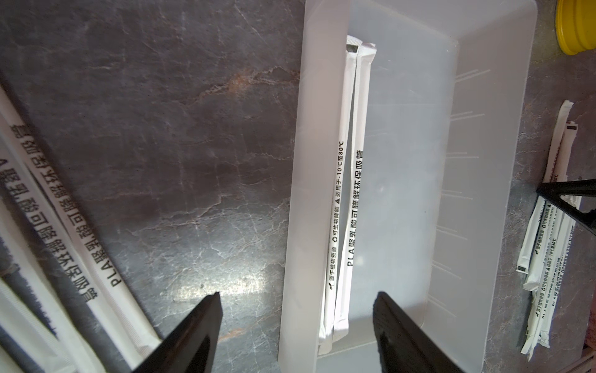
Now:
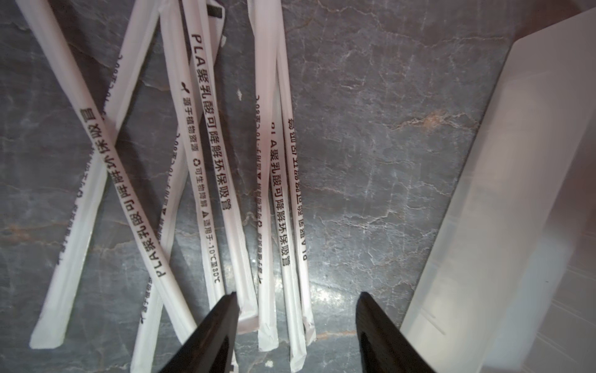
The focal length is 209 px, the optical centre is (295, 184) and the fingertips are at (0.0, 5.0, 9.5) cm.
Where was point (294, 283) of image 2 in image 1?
[113, 315]
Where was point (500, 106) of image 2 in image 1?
[307, 49]
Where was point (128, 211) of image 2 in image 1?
out of view
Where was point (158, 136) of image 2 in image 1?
out of view
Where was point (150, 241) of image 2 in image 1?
out of view
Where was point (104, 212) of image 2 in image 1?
out of view
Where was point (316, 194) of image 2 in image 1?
[110, 205]
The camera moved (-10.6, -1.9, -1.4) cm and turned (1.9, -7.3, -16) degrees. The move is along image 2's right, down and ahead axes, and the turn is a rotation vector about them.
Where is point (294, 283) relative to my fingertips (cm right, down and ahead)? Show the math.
Same point in image 1: (113, 315)
Lens distortion: small
Corrected for the turn = (113, 315) rotated by (-1.9, 7.3, 16) degrees = (127, 263)
Shift in x = 127 - 294 = -167 px
Pixels from centre = 127 - 295 = -168 px
Depth = (focal length * move right - pixels from centre * move ahead) / shift = (209 * (-10.6) - (-168) * (-1.4)) / (-167) = (-2215.4 - 235.2) / (-167) = -2450.6 / (-167) = 14.7 cm
Right of the camera ≈ -0.1 cm
Down from the camera ≈ 6.5 cm
From the fingertips = (right, down, depth) - fingertips = (-0.1, 6.5, 14.7) - (0.0, 5.0, 9.5) = (-0.1, 1.5, 5.2) cm
Is that point where the fingertips would close? no
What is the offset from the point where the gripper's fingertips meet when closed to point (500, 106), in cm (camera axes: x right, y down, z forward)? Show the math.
Same point in image 1: (307, 49)
Lens distortion: small
Corrected for the turn = (307, 49) rotated by (-1.9, 7.3, 16) degrees = (370, 67)
Shift in x = 370 - 500 = -130 px
Pixels from centre = 370 - 295 = 75 px
Depth = (focal length * move right - pixels from centre * move ahead) / shift = (209 * (-10.6) - 75 * (-1.4)) / (-130) = (-2215.4 - (-105)) / (-130) = -2110.4 / (-130) = 16.2 cm
Right of the camera ≈ 16.0 cm
Down from the camera ≈ -5.7 cm
From the fingertips = (right, down, depth) - fingertips = (16.0, -5.7, 16.2) - (0.0, 5.0, 9.5) = (16.0, -10.7, 6.7) cm
Is that point where the fingertips would close? no
